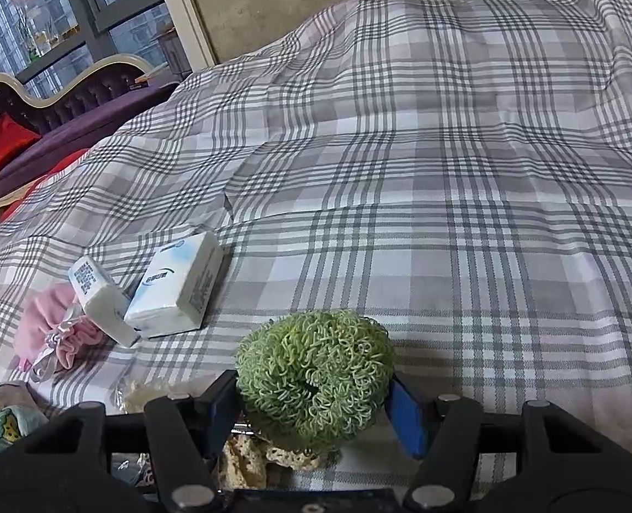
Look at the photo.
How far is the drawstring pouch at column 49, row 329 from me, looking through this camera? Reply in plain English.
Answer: The drawstring pouch at column 49, row 329 sits 10.5 inches from the camera.
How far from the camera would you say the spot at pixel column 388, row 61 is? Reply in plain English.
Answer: The distance between the lens and the spot at pixel column 388, row 61 is 17.2 inches.
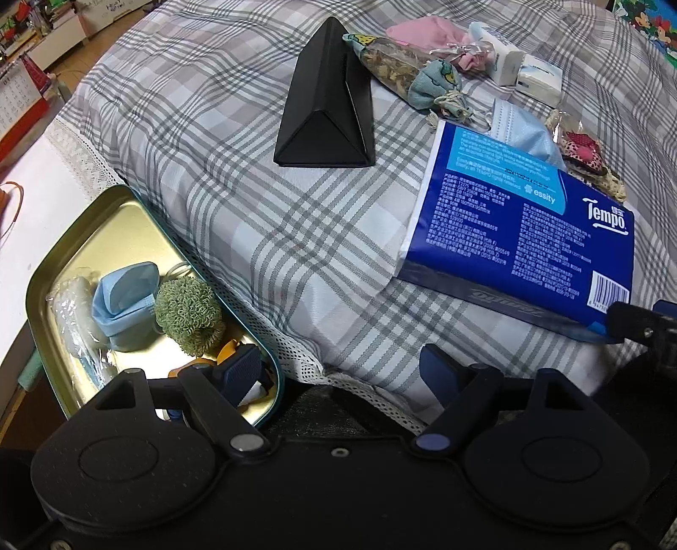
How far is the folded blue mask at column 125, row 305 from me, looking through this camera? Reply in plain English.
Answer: The folded blue mask at column 125, row 305 sits 8.8 inches from the camera.
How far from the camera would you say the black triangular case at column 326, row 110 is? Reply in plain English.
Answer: The distance between the lens and the black triangular case at column 326, row 110 is 7.1 inches.
